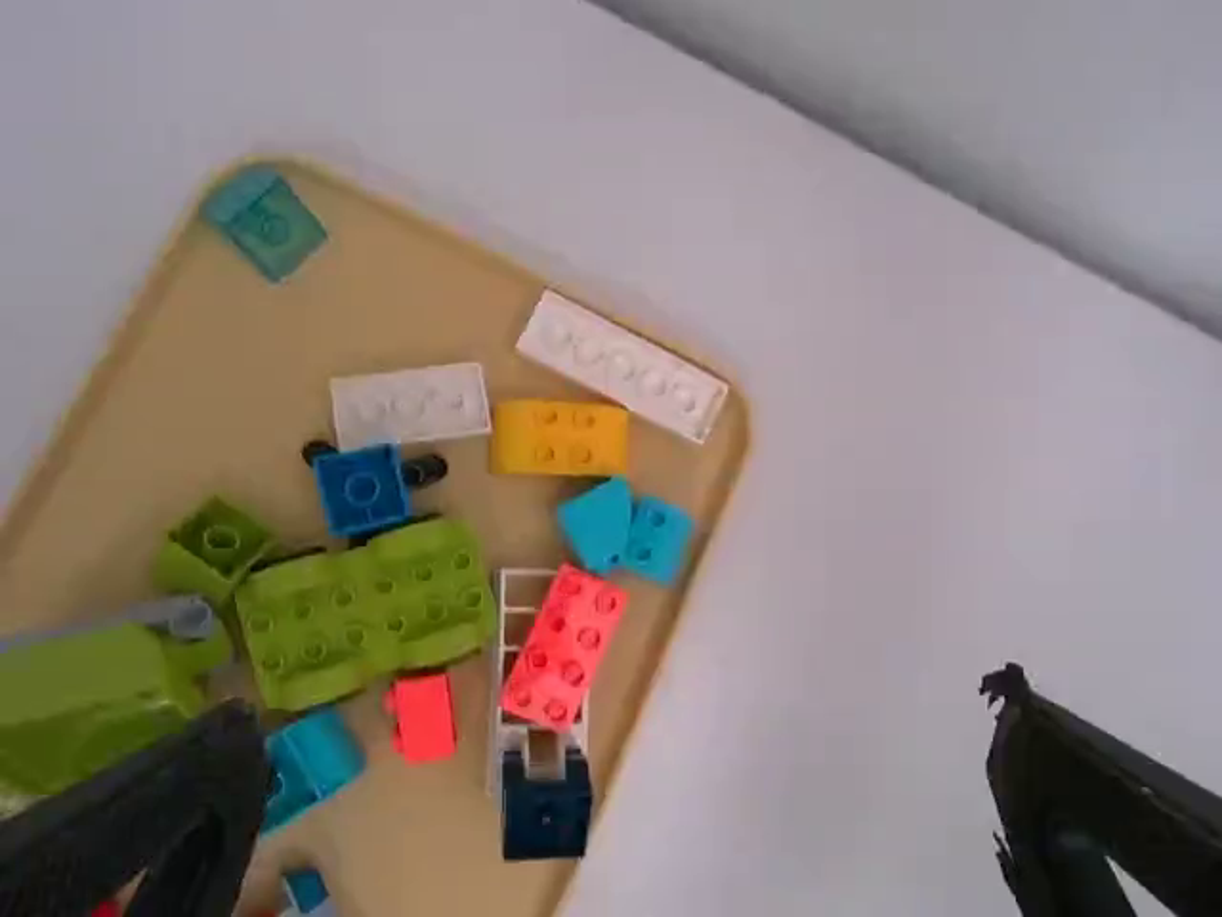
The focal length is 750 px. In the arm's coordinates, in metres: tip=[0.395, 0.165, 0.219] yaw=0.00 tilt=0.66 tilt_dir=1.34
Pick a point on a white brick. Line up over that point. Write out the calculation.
White brick: pixel (625, 365)
Going straight down, the gripper lands at: (537, 647)
Error right in the image ≈ 0.039 m
Error up in the image ≈ 0.124 m
Image right, in the arm's axes = (cos(yaw), sin(yaw)) = (cos(0.00), sin(0.00)) = (1.000, 0.000)
Image up, in the arm's axes = (-sin(yaw), cos(yaw)) = (0.000, 1.000)
Move = error right × image right + error up × image up = 0.039 × (1.000, 0.000) + 0.124 × (0.000, 1.000) = (0.039, 0.124) m
Goal = tip + move = (0.395, 0.165) + (0.039, 0.124) = (0.434, 0.289) m
Distance to move = √(0.039² + 0.124²) = 0.130 m
Already lined up (within 0.02 m)? 0.130 ≥ 0.02, so no
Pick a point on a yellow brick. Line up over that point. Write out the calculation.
Yellow brick: pixel (558, 438)
Going straight down, the gripper lands at: (537, 647)
Error right in the image ≈ 0.008 m
Error up in the image ≈ 0.088 m
Image right, in the arm's axes = (cos(yaw), sin(yaw)) = (cos(0.00), sin(0.00)) = (1.000, 0.000)
Image up, in the arm's axes = (-sin(yaw), cos(yaw)) = (0.000, 1.000)
Move = error right × image right + error up × image up = 0.008 × (1.000, 0.000) + 0.088 × (0.000, 1.000) = (0.008, 0.088) m
Goal = tip + move = (0.395, 0.165) + (0.008, 0.088) = (0.403, 0.253) m
Distance to move = √(0.008² + 0.088²) = 0.088 m
Already lined up (within 0.02 m)? 0.088 ≥ 0.02, so no
